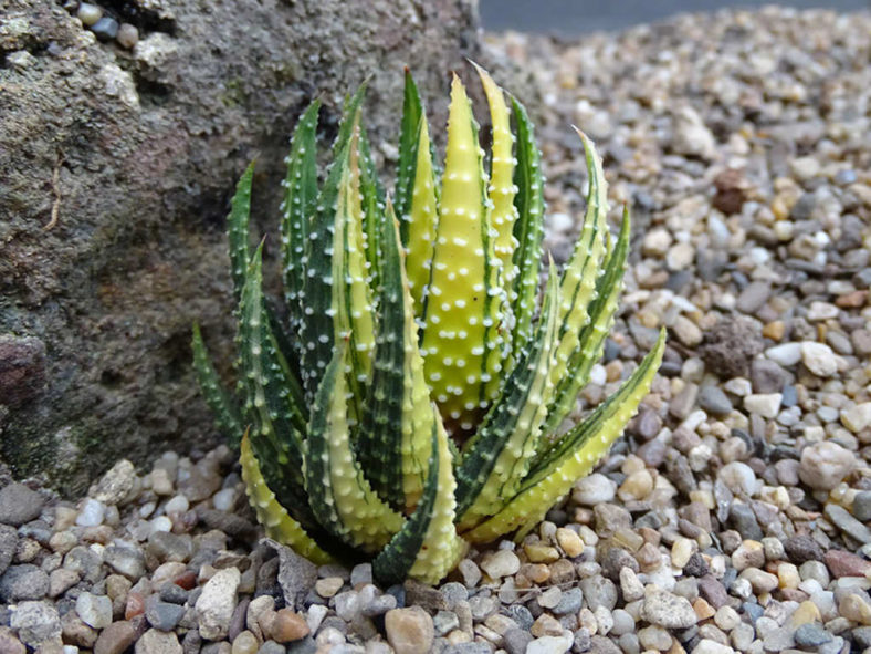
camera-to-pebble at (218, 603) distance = 23.5 cm
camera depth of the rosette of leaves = 24.0 cm
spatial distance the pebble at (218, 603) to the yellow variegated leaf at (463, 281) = 7.2 cm
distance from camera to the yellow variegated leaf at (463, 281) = 23.2 cm
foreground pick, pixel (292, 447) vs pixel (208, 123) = pixel (292, 447)
